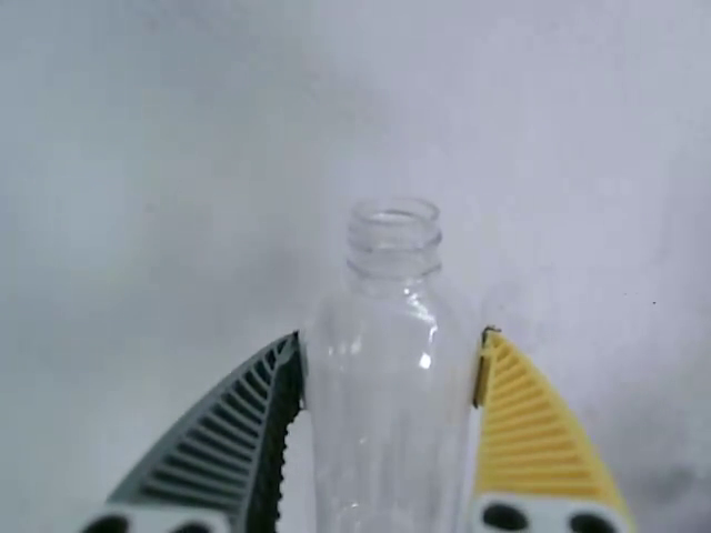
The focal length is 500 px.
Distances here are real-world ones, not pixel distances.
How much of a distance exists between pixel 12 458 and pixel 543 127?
30.8 cm

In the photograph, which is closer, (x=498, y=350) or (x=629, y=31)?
(x=498, y=350)

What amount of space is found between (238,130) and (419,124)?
0.09 m

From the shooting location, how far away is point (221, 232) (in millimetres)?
240

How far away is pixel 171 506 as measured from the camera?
0.08m

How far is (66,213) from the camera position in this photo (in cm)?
24.4

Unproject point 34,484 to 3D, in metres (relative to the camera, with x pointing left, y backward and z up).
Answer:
(0.166, -0.258, -0.112)

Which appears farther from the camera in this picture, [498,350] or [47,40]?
[47,40]

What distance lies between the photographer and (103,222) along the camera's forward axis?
0.24 m

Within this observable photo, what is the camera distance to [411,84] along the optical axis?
8.89 inches

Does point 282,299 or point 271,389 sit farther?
point 282,299

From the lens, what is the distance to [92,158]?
0.790ft

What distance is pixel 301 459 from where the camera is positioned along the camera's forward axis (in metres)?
0.23

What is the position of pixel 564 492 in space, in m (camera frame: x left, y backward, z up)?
(-0.034, -0.083, -0.037)

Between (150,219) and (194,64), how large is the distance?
76 millimetres

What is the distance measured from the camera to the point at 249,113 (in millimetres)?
235

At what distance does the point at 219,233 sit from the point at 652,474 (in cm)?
23.0
